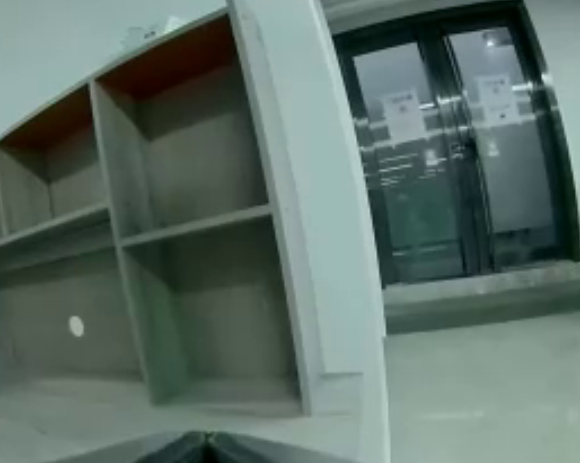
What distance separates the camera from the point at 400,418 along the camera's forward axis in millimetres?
1529

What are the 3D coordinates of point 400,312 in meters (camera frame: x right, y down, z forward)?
(0.945, 0.665, 2.828)

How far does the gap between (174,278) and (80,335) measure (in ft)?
1.04

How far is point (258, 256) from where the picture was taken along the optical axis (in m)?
0.55

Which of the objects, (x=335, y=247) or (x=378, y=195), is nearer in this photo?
(x=335, y=247)

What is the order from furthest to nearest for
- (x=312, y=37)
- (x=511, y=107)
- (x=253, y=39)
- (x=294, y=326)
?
(x=511, y=107) > (x=312, y=37) > (x=253, y=39) > (x=294, y=326)

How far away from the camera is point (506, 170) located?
280.1 centimetres

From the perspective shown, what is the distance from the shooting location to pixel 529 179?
9.044ft

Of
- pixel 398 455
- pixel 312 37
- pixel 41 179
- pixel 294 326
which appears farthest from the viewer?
pixel 398 455

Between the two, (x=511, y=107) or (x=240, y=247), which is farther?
(x=511, y=107)

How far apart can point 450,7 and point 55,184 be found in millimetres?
3465

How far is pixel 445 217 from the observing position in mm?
2936

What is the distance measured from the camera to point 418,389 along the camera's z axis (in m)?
1.78

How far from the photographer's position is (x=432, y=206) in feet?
9.71

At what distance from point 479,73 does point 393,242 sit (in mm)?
1671

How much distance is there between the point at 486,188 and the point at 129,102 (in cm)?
302.5

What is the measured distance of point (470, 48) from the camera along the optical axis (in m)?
2.79

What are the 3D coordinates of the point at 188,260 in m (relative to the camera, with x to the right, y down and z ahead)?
(-0.177, 0.050, 0.576)

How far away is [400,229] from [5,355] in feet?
9.64

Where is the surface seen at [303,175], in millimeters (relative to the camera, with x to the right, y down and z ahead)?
(22, -87, 531)

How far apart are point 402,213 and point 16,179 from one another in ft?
9.50

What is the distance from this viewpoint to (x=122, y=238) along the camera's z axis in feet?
1.55

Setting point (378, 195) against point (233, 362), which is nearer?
point (233, 362)
